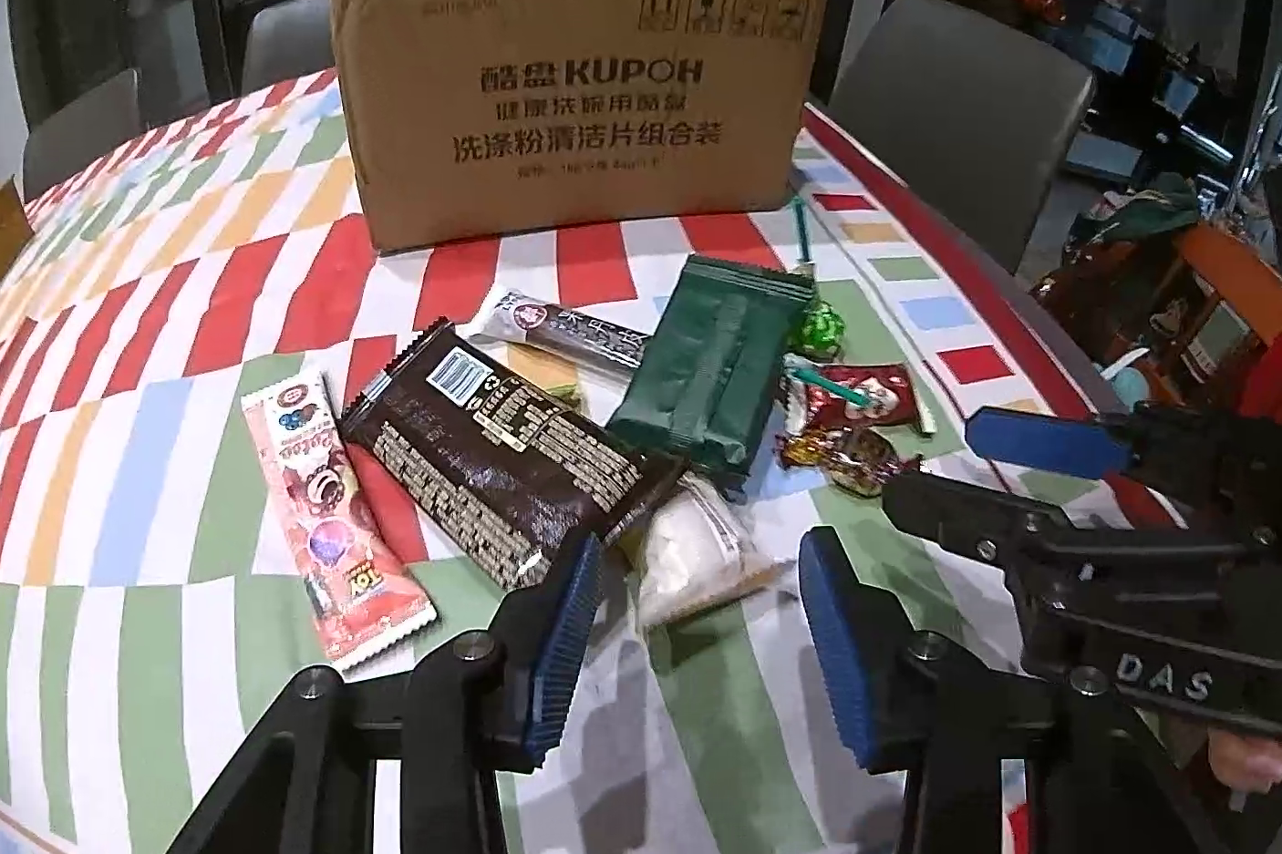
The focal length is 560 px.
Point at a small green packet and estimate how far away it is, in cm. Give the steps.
Position in the image: (703, 389)
Edges: (655, 332), (776, 387)
Apparent size = sqrt((776 - 655)**2 + (387 - 332)**2) = 133 px
Real size ~ 4.8 cm
Distance = focal length * real size / apparent size = 560 * 4.8 / 133 = 20.2 cm
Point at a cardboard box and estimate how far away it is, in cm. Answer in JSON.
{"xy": [525, 85], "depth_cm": 21.5}
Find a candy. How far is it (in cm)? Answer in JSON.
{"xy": [364, 595], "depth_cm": 14.1}
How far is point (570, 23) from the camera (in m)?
0.198
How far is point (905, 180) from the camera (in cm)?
74.4
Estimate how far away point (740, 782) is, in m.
0.126
